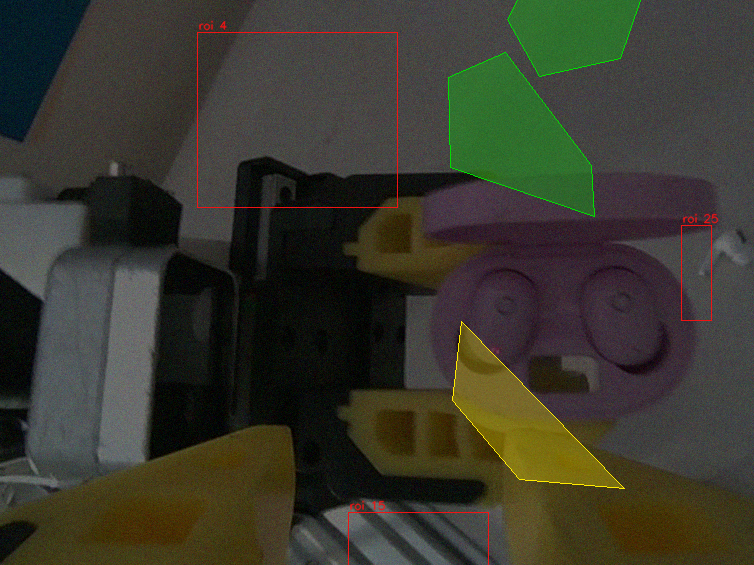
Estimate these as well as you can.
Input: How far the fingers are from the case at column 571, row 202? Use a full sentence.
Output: The Euclidean distance from the gripper fingertips to the case at column 571, row 202 is 2.1 inches.
